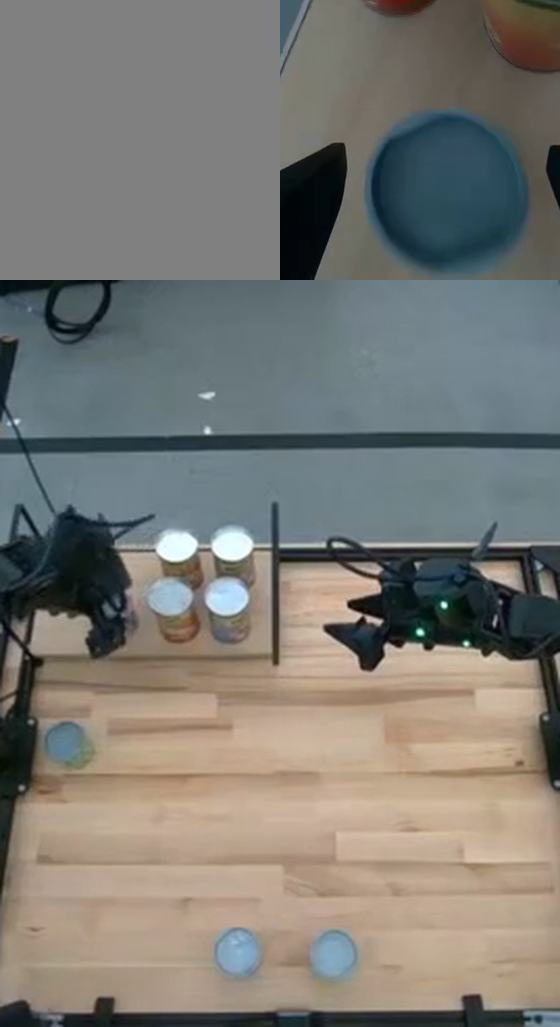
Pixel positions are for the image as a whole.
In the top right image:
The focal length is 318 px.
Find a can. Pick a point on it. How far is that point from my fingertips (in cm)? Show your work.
Where the fingertips would meet: pixel (455, 162), depth: about 11.0 cm
Can: pixel (448, 184), depth: about 13.1 cm
Ahead = object depth - fingertip depth = 13.1 - 11.0 = 2.1 cm
Right of the fingertips: about -0.1 cm
Down from the fingertips: about 1.3 cm
Straight-line distance = sqrt(ahead^2 + right^2 + down^2) = sqrt(2.1^2 + (-0.1)^2 + 1.3^2) = 2.5 cm
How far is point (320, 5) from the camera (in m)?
0.215
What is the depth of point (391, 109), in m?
0.194
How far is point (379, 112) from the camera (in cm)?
19.6
